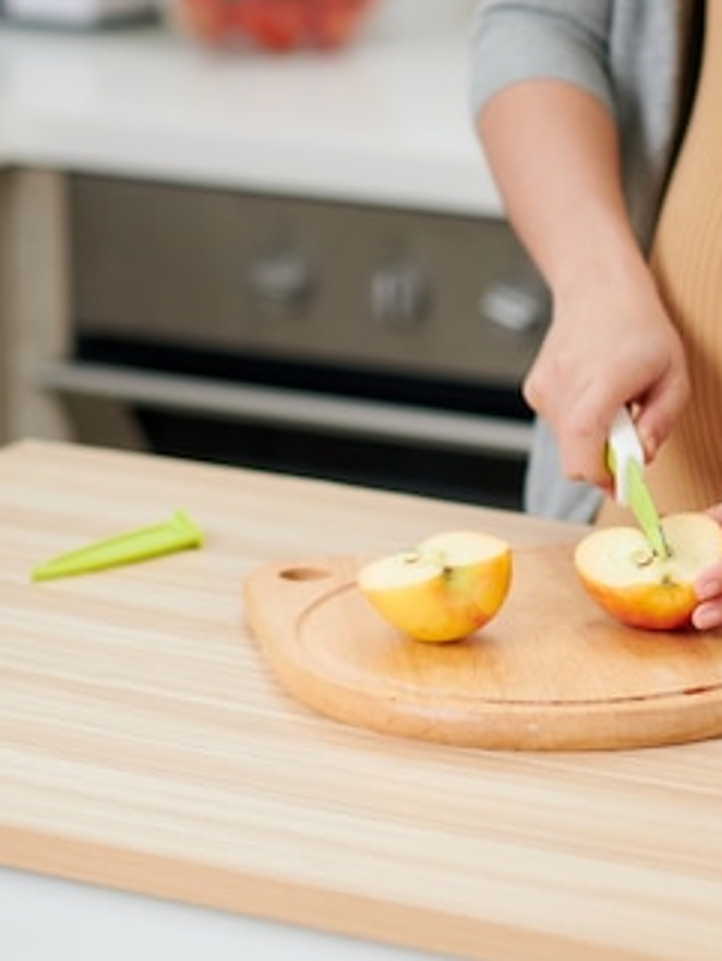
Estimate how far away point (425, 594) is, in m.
1.616
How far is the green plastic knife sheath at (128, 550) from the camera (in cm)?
179.1
